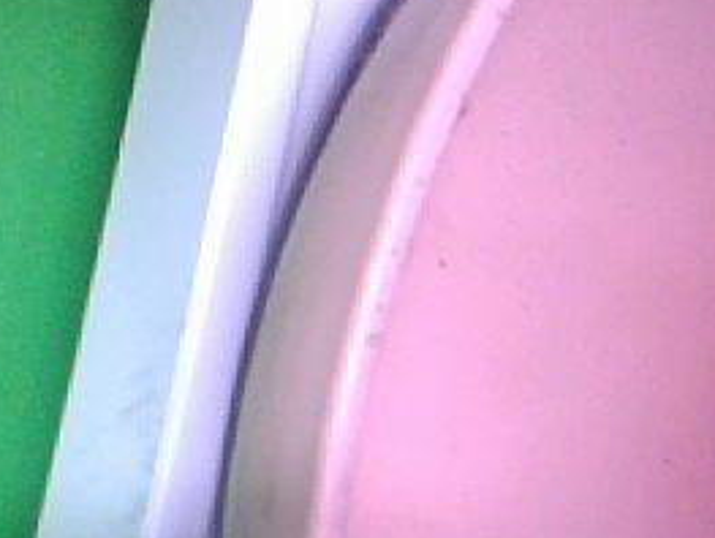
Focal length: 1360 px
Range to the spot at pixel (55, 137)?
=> 7.3 inches
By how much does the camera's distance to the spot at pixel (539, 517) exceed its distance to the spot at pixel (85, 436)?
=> 1.2 inches
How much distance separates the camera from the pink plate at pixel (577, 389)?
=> 7.4 inches
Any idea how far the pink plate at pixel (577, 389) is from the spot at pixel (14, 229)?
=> 3.1 inches
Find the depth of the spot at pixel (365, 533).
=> 6.5 inches
